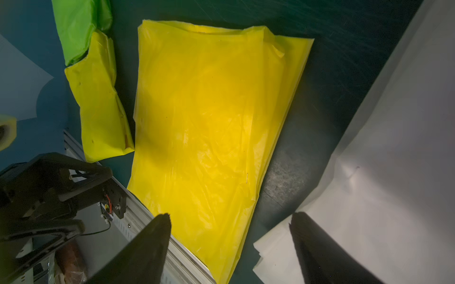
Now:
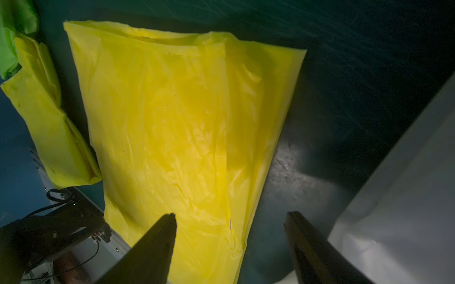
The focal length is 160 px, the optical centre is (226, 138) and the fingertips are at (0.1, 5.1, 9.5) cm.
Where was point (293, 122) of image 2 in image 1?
[301, 89]
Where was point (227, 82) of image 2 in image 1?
[260, 56]
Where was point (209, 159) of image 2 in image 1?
[237, 116]
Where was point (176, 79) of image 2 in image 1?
[222, 58]
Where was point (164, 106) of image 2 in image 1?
[209, 79]
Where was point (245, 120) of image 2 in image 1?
[268, 83]
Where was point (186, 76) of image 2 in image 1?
[230, 56]
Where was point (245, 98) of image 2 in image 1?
[273, 68]
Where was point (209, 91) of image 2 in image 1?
[247, 66]
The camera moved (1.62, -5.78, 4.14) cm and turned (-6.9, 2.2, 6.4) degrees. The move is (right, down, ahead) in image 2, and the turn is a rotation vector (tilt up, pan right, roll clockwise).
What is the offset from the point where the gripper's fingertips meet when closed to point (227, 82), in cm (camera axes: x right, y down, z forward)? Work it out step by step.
In image 1: (260, 56)
Lens distortion: small, but non-square pixels can throw off triangulation
Estimated depth ≈ 9.4 cm
Right of the camera ≈ 0.1 cm
Down from the camera ≈ -3.1 cm
Offset = (right, down, depth) - fingertips = (0.1, -3.1, 9.4) - (0.1, 5.1, 9.5) = (0.0, -8.2, -0.1) cm
Between the fingers? no
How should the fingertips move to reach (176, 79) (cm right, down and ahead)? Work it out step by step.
In image 1: (222, 58)
Lens distortion: small, but non-square pixels can throw off triangulation
Estimated depth ≈ 11.4 cm
Right of the camera ≈ -3.6 cm
Down from the camera ≈ -4.0 cm
Offset = (right, down, depth) - fingertips = (-3.6, -4.0, 11.4) - (0.1, 5.1, 9.5) = (-3.7, -9.1, 1.9) cm
Between the fingers? no
